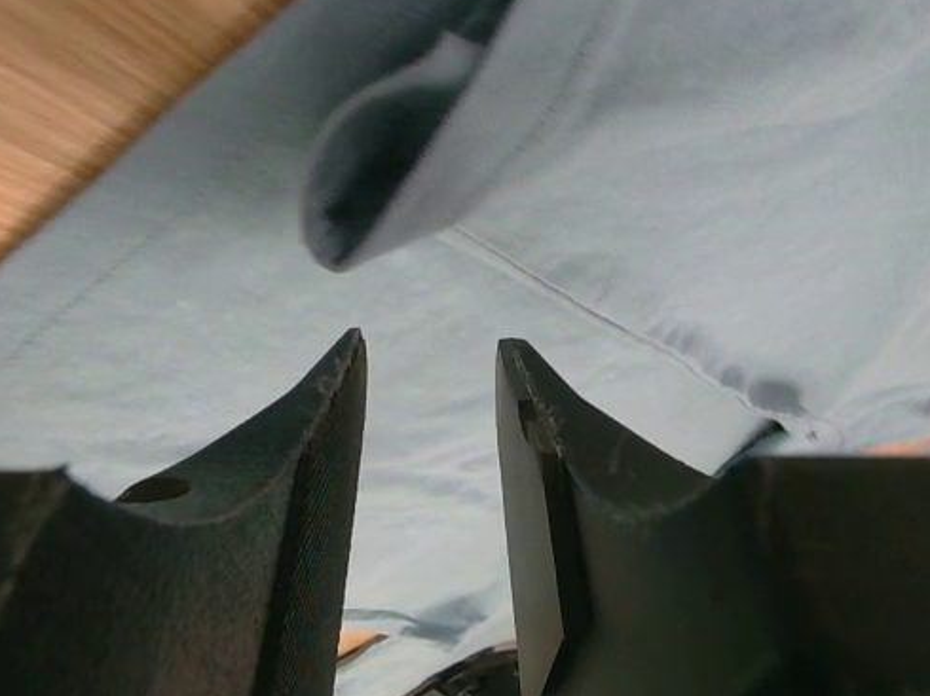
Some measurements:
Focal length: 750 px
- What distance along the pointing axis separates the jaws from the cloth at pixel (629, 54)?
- about 37mm
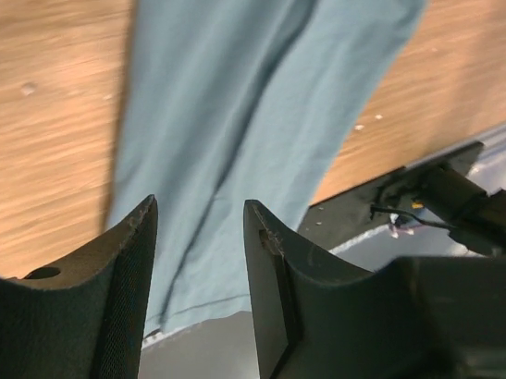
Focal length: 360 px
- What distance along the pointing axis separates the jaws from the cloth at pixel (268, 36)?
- about 129mm
